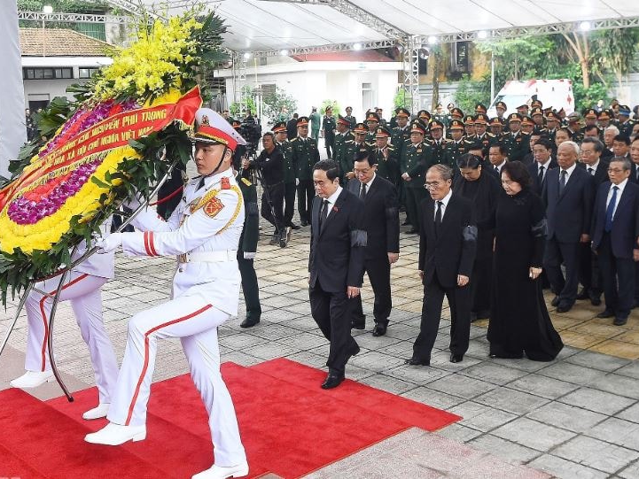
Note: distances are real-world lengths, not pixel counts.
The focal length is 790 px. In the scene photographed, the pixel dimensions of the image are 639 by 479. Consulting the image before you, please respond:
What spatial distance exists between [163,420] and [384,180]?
306 cm

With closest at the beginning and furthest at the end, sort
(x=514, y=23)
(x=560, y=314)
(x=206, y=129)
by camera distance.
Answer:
(x=206, y=129)
(x=560, y=314)
(x=514, y=23)

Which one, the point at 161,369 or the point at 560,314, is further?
the point at 560,314

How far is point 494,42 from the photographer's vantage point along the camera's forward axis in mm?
38903

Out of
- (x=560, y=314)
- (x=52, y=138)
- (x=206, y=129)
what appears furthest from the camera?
(x=560, y=314)

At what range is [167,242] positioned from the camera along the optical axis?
146 inches

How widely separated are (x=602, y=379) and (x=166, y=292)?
15.0 ft

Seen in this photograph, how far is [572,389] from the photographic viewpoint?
5201 millimetres

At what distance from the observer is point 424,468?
13.0 ft

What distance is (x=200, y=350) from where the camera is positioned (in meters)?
3.83

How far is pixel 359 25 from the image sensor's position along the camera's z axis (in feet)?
69.1

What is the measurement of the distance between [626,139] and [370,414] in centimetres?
454

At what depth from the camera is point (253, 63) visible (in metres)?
35.7

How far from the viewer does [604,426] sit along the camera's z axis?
14.9 ft

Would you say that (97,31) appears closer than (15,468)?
No

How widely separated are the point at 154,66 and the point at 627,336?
15.0 feet

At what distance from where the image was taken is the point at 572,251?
724 cm

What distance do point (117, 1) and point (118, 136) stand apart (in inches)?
629

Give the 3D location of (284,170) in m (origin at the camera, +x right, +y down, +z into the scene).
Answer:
(-0.55, -1.11, 12.62)

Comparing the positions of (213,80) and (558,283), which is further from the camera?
(558,283)

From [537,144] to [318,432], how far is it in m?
4.39

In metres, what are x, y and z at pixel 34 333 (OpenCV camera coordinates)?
(-1.65, 0.54, 4.57)

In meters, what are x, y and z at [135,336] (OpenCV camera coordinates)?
(-0.86, 0.45, 3.66)
